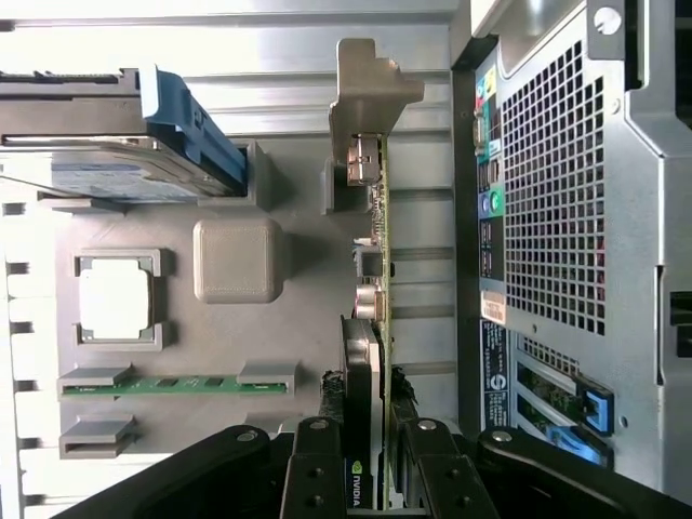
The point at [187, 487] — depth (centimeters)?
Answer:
8.3 cm
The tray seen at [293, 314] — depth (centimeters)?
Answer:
28.6 cm
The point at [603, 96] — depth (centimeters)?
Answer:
14.7 cm
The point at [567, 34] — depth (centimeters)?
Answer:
17.1 cm
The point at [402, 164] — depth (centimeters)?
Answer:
28.9 cm
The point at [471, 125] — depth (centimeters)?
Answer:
27.1 cm
